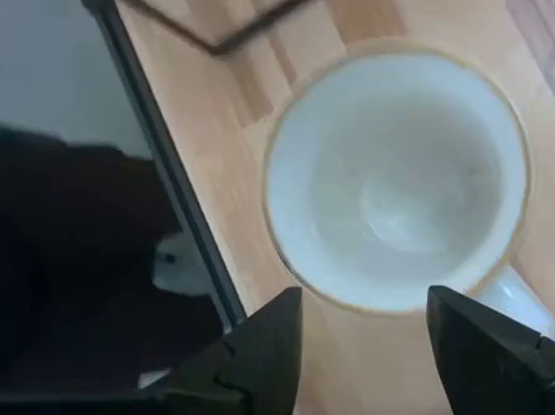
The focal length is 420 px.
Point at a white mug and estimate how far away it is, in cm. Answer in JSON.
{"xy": [399, 175], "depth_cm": 25.6}
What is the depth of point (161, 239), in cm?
33.4
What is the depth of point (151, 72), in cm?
31.4
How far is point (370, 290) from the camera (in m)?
0.156
